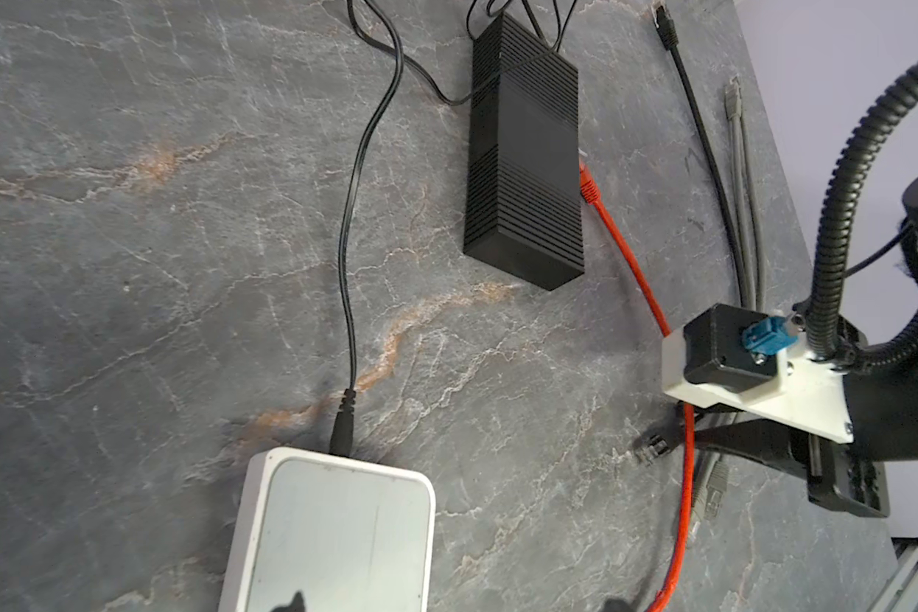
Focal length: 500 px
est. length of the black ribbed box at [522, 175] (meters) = 0.14
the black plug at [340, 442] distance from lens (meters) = 0.19
